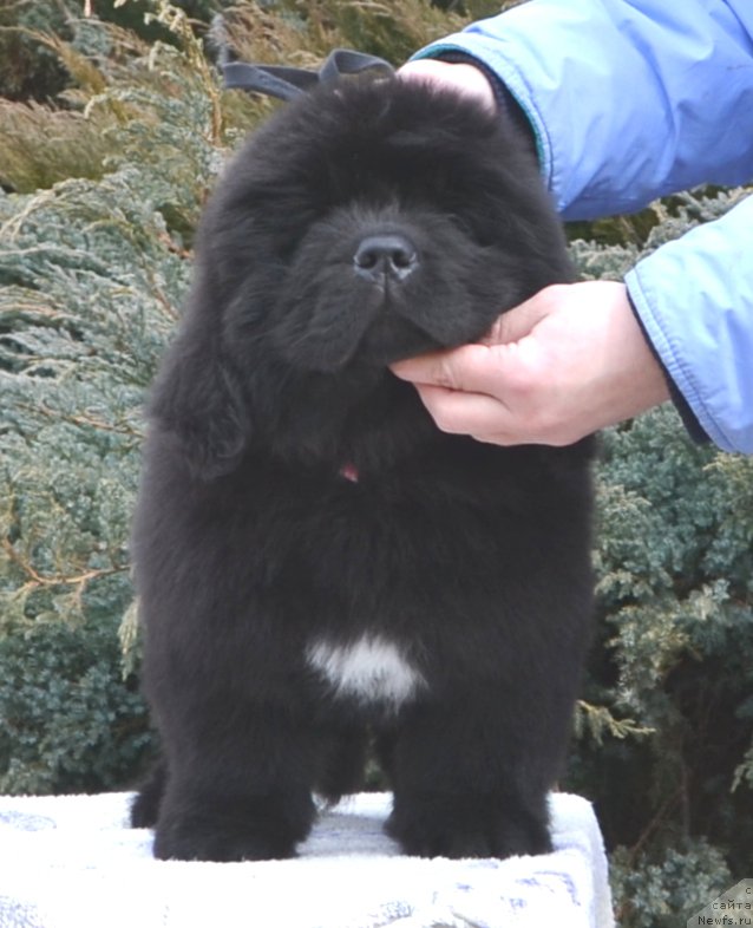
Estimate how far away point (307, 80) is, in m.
3.944
